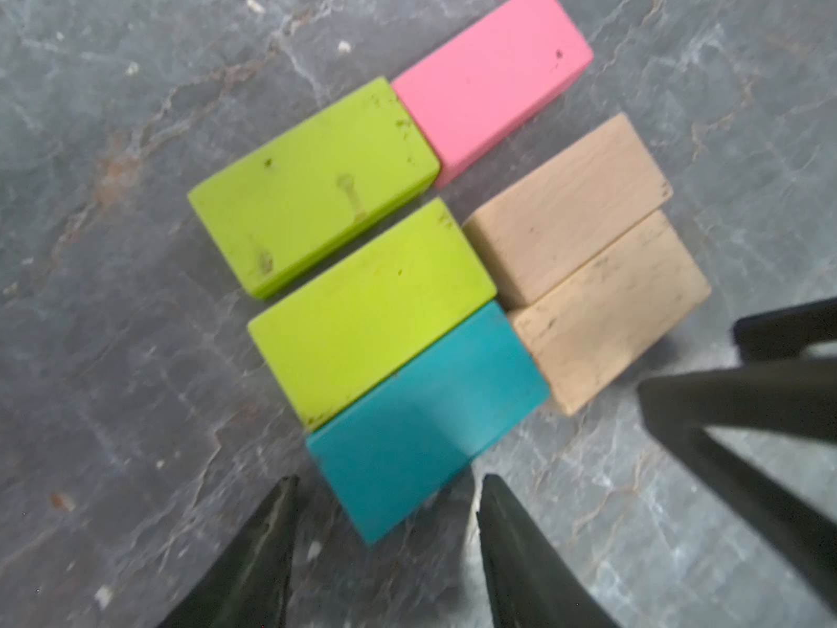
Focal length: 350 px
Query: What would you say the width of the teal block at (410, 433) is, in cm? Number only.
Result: 2.8
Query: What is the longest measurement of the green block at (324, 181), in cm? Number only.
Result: 6.0
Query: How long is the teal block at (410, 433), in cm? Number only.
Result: 6.0
